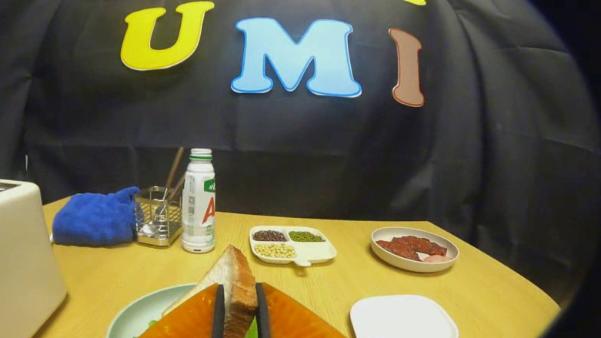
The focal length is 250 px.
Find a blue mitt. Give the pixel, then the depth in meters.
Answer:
(96, 217), 0.339 meters

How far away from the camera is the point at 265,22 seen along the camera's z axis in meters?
0.645

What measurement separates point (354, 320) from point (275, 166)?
1.653ft

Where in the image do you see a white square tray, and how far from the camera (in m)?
(402, 325), 0.241 m

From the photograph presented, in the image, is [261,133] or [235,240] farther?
[261,133]

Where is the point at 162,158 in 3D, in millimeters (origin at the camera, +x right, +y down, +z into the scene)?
(-388, -41, 641)

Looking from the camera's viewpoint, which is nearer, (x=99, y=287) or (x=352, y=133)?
(x=99, y=287)

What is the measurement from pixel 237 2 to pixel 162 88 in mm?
414

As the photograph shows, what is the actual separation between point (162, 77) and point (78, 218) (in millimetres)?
524

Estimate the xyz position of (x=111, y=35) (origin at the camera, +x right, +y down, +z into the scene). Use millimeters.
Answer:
(-608, -569, 576)

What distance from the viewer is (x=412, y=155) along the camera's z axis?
0.754 meters

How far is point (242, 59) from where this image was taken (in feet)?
2.129

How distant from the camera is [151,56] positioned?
0.610m

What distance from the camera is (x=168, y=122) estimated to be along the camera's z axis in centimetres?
63.6

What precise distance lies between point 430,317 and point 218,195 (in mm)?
610

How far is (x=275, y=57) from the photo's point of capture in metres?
0.653

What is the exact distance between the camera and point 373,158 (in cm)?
73.0

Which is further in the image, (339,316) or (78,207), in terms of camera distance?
(78,207)

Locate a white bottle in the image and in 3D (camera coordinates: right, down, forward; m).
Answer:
(199,202), at (-0.168, 0.063, 0.396)

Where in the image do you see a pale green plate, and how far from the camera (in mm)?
[137, 316], 177 mm

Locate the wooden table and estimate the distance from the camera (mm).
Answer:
(340, 284), 356 mm

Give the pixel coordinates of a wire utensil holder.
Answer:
[158, 216]

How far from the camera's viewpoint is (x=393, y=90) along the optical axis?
0.712 metres
